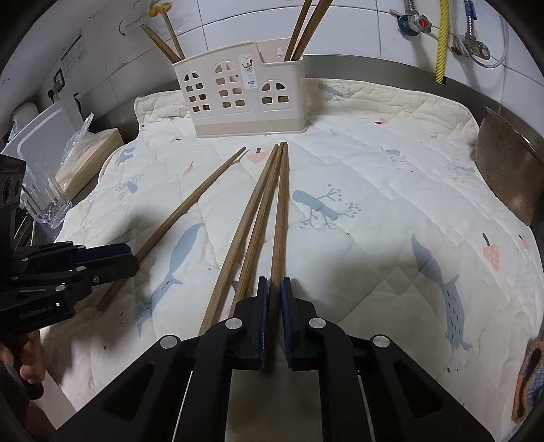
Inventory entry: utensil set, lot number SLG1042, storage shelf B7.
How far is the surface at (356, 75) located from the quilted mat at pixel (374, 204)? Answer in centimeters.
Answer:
roughly 27.7 centimetres
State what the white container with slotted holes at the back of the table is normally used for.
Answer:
It is normally used for holding utensils or other small items upright.
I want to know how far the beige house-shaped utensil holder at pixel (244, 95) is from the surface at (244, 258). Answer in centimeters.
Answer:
Best guess: 22.9 centimetres.
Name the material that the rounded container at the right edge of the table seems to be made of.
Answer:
Shiny metal
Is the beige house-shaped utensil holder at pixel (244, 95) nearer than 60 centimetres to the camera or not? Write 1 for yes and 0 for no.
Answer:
1
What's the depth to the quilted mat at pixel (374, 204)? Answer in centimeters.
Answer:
I'd estimate 16.3 centimetres.
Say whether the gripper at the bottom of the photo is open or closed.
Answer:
The gripper is nearly closed, with its two jaws close together.
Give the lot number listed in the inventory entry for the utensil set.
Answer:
The lot number listed for the utensil set is SLG1042.
